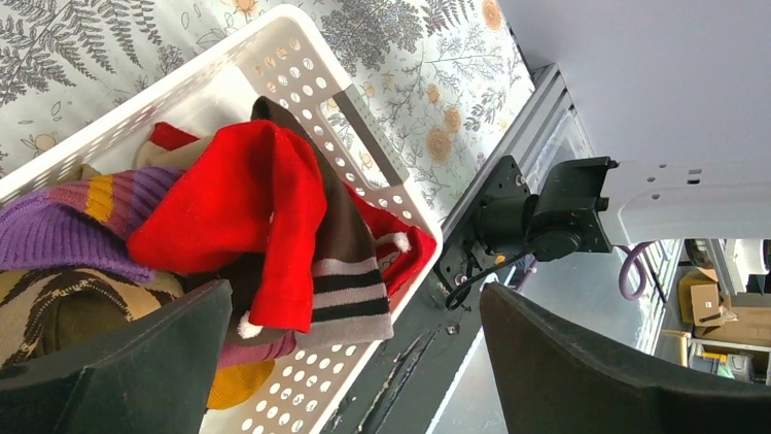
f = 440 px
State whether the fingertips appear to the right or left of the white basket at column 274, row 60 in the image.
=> right
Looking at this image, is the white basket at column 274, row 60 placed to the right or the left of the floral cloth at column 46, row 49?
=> right
